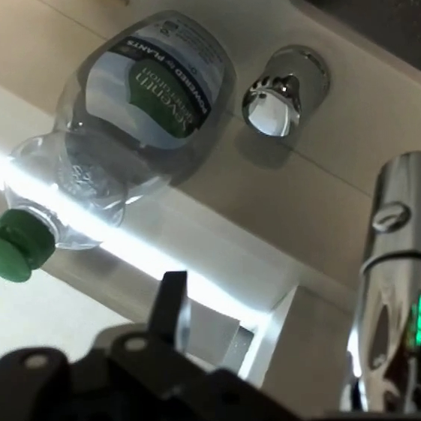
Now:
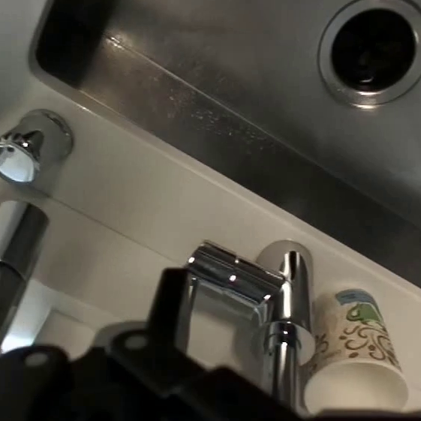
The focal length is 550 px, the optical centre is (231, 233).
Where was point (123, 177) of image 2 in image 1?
[385, 129]
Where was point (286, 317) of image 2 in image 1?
out of view
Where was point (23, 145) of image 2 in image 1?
[282, 91]
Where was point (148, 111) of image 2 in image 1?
[406, 43]
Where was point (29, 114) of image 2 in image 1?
[282, 51]
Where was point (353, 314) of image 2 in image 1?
out of view
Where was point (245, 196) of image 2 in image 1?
out of view
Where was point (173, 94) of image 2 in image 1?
out of view
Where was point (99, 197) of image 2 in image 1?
[350, 153]
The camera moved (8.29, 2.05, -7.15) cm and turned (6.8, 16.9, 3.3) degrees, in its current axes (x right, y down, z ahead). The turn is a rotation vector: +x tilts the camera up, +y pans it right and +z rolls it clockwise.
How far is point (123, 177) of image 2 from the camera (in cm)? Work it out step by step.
Match in image 1: (385, 129)
Lens distortion: small
Without the rotation = (385, 129) rotated by (-6.8, -16.9, -3.3) degrees = (214, 195)
Parallax in x = 214 - 123 = 91 px
Pixels from centre = 214 - 231 = -17 px
Depth = (focal length · move right - pixels from centre · move ahead) / parallax = (550 · 8.29 - (-17) · (-7.15)) / 91 = (4559.5 - 121.55) / 91 = 4437.95 / 91 = 48.8 cm
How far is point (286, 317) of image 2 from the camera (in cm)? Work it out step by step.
Match in image 1: out of view, so can't triangulate
Depth by eye ≈ 44.5 cm
